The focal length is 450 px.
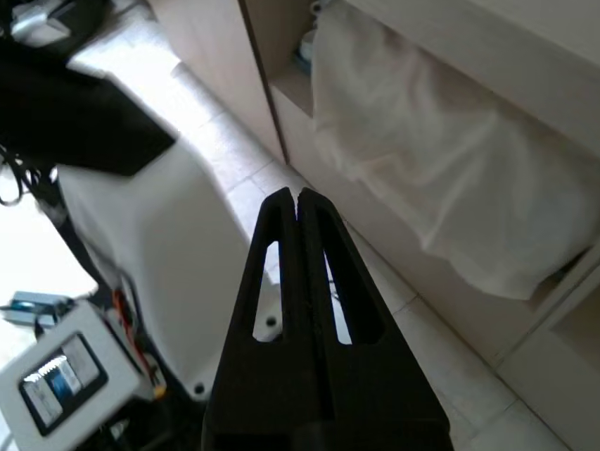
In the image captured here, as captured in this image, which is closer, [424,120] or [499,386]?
[424,120]

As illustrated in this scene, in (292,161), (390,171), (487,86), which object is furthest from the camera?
(292,161)

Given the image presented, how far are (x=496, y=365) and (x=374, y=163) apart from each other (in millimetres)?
546

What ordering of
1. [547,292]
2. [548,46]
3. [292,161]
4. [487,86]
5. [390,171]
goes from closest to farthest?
[548,46]
[487,86]
[547,292]
[390,171]
[292,161]

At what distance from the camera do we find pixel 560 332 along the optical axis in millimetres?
787

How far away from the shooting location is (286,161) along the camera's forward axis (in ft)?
4.83

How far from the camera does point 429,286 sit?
113.5 cm

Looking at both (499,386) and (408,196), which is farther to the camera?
(499,386)

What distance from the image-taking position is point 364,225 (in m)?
1.26

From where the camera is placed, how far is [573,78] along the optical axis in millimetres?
449

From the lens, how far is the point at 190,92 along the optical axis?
181.7cm

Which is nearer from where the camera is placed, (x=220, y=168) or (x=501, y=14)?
(x=501, y=14)

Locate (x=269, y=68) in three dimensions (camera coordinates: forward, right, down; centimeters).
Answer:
(115.9, -8.0, -40.0)

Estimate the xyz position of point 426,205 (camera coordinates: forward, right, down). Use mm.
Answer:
(912, 243, -39)

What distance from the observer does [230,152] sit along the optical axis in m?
1.63

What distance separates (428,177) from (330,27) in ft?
1.32

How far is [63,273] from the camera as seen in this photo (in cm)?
155.3

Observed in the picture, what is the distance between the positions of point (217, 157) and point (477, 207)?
1.03 metres

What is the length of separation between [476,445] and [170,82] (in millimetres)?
1660

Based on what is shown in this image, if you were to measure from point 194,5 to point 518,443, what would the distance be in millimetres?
1367

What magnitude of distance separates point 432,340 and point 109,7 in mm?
2170

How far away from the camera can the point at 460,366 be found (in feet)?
3.82

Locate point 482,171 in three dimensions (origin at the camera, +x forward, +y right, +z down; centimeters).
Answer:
(79.5, 30.4, -9.1)
